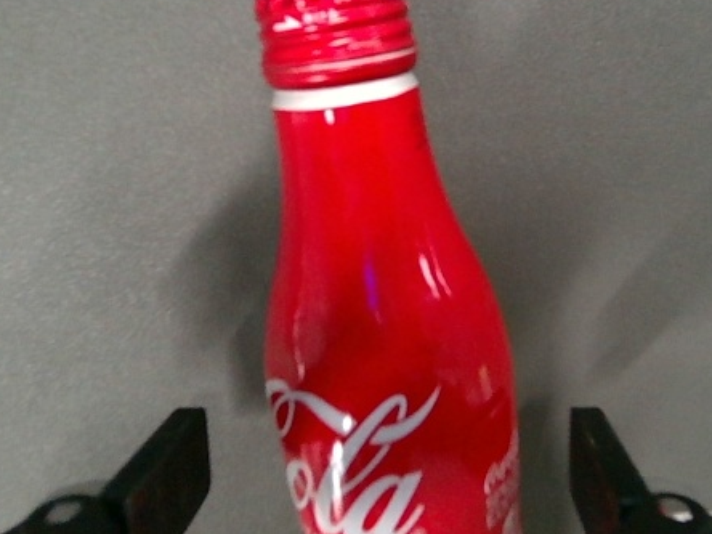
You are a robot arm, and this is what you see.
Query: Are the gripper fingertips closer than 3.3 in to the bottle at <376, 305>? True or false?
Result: true
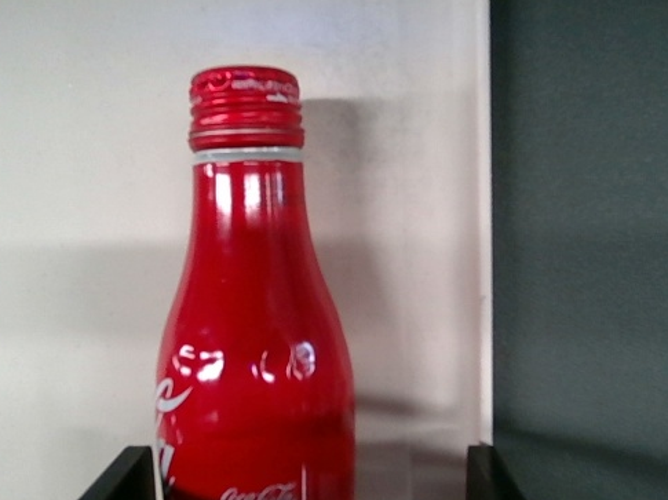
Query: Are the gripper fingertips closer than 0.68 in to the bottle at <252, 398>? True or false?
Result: false
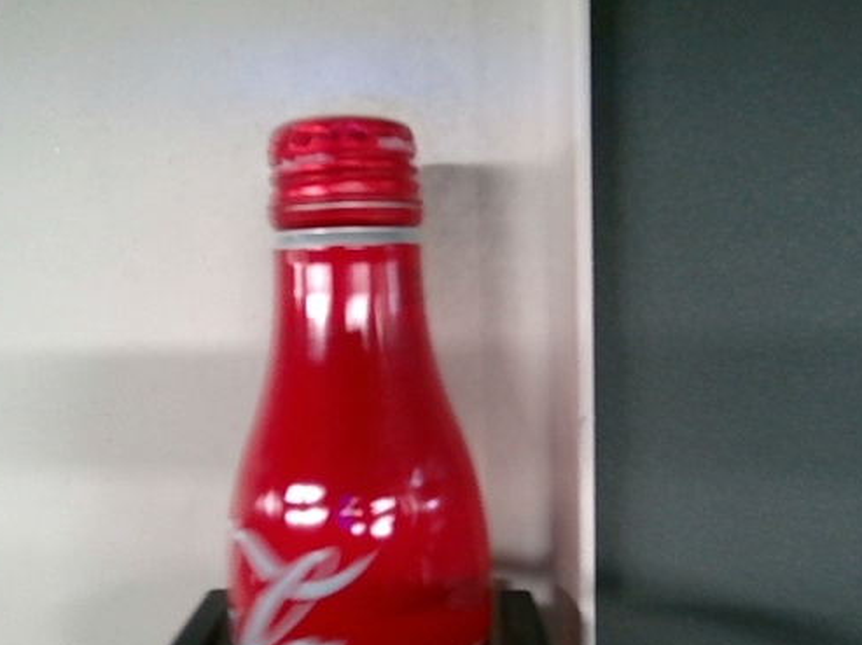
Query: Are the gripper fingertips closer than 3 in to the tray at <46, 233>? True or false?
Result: false
